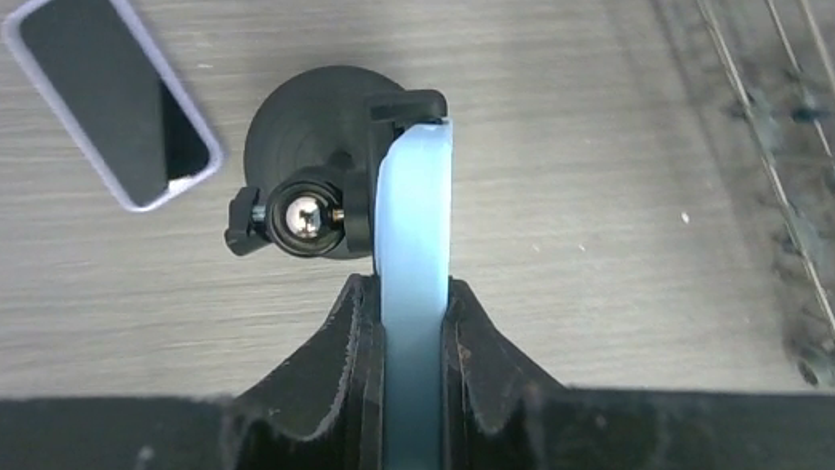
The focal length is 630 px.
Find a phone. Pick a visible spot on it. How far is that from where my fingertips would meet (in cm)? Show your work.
Where the fingertips would meet: at (411, 291), depth: about 14.9 cm
Phone: at (83, 47), depth: about 40.8 cm
Ahead = object depth - fingertip depth = 40.8 - 14.9 = 25.9 cm
Right of the fingertips: about -22.0 cm
Down from the fingertips: about -12.8 cm
Total distance = sqrt(ahead^2 + right^2 + down^2) = sqrt(25.9^2 + (-22.0)^2 + (-12.8)^2) = 36.3 cm
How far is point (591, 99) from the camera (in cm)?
44.6
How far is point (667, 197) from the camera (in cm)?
46.1
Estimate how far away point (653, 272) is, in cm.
47.0
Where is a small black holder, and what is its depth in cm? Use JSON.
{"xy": [322, 135], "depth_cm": 37.8}
